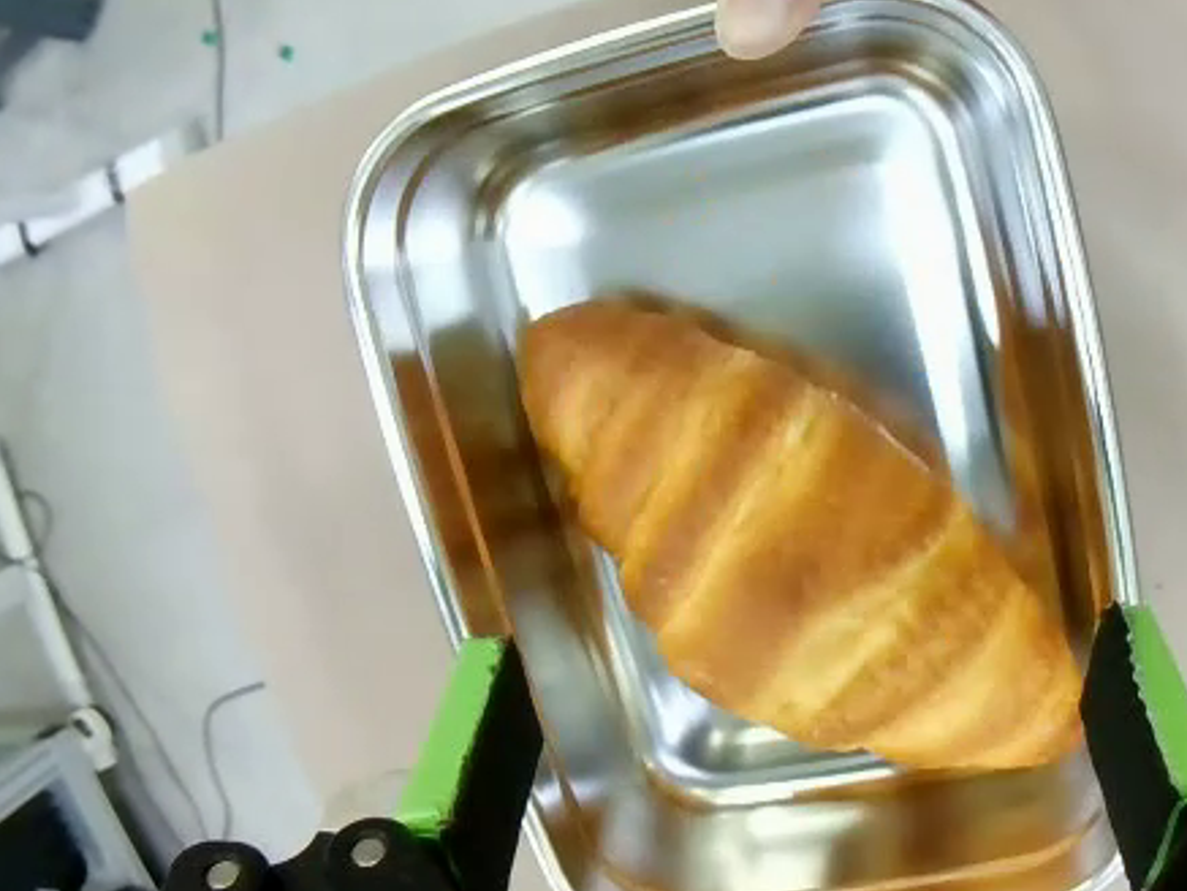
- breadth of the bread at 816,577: 6.2 cm
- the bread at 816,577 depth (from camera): 17.9 cm
